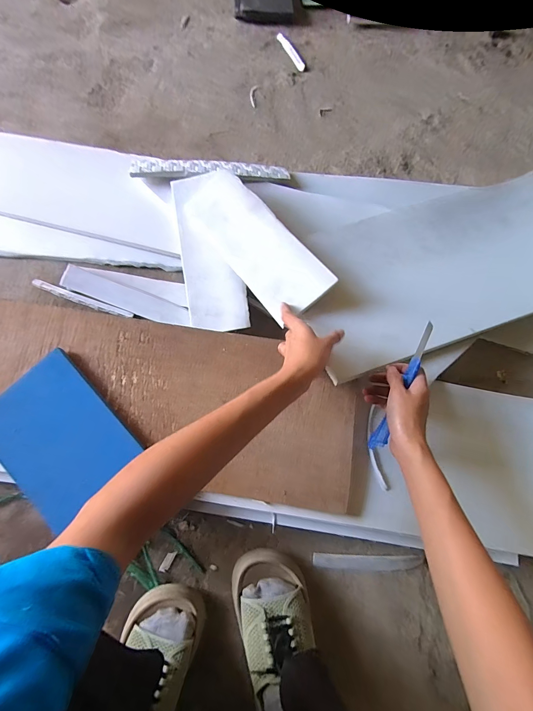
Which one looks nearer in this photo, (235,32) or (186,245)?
(186,245)

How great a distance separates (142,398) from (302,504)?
26.7 cm

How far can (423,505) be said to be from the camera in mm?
326

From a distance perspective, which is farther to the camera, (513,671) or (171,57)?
(171,57)

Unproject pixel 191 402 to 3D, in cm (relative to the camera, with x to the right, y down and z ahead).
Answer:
(-10.8, 6.8, 47.2)

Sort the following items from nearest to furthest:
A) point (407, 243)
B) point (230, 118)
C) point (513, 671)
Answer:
point (513, 671)
point (407, 243)
point (230, 118)

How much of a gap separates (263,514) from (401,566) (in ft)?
0.763

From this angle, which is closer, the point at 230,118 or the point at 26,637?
the point at 26,637

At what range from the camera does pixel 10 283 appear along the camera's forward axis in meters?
0.596

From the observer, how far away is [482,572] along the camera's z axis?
0.900ft

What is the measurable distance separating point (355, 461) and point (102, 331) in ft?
1.365

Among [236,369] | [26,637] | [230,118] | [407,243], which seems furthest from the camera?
[230,118]

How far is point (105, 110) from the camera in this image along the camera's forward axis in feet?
2.317

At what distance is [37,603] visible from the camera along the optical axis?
178mm

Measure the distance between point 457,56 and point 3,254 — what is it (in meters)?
1.049

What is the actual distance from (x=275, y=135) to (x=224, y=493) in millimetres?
689

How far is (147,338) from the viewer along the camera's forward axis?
1.613ft

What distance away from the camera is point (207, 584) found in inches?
19.40

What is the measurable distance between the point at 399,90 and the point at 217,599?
1.025 meters

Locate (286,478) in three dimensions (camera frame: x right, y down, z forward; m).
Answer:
(0.027, 0.167, 0.448)

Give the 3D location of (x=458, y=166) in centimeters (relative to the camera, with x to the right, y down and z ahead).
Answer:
(38.9, -38.1, 66.6)

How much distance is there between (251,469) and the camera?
1.490 ft

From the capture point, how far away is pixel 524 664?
0.754ft
